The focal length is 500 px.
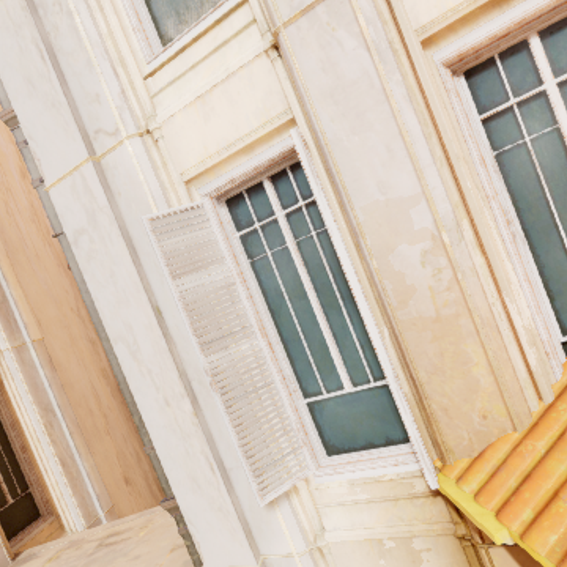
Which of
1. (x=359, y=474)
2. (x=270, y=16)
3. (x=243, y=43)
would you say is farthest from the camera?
(x=359, y=474)

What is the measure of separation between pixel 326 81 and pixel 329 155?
0.48 m

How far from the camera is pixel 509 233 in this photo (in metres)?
3.21

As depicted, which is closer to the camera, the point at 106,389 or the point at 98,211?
the point at 98,211

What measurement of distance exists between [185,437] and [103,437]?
899cm

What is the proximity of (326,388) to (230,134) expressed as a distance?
227 centimetres

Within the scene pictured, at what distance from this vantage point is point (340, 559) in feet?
14.3

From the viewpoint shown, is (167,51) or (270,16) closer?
(270,16)

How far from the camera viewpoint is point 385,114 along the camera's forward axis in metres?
3.18

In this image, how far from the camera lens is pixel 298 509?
4.43 meters

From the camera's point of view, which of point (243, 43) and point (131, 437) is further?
point (131, 437)

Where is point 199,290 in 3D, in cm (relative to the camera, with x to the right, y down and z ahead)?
(-68, 6, 431)

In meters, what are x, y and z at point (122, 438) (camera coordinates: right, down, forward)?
(-4.20, 4.12, 13.94)

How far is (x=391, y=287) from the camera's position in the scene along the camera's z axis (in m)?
3.41

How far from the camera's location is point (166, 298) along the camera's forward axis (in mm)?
4585

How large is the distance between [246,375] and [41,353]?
8.13 meters

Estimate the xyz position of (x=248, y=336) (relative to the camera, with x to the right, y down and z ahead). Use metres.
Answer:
(-0.28, 0.46, 4.41)

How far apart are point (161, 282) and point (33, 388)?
753 centimetres

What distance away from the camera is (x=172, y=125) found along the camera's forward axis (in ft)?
14.2

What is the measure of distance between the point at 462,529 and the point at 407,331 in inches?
62.9

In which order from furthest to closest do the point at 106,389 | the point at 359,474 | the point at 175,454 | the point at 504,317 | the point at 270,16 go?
the point at 106,389 > the point at 175,454 > the point at 359,474 > the point at 270,16 > the point at 504,317

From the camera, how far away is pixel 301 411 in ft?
14.9

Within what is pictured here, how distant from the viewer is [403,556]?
4012 millimetres
